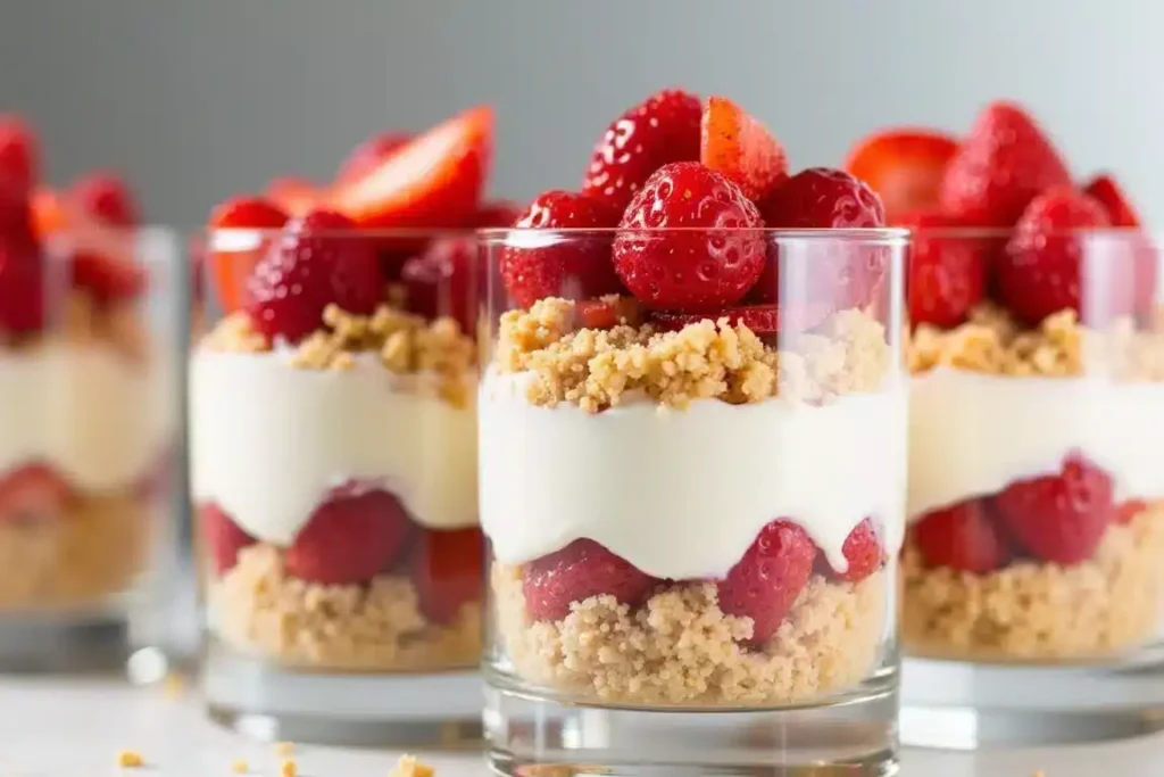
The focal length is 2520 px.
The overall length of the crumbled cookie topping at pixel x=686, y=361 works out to 3 inches.
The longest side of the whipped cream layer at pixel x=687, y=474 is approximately 3 inches.
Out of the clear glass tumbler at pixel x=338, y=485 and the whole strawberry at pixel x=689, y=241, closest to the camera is the whole strawberry.
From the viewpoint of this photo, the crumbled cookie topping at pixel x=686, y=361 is 17 inches away.
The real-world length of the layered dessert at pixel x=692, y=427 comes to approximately 4 inches.
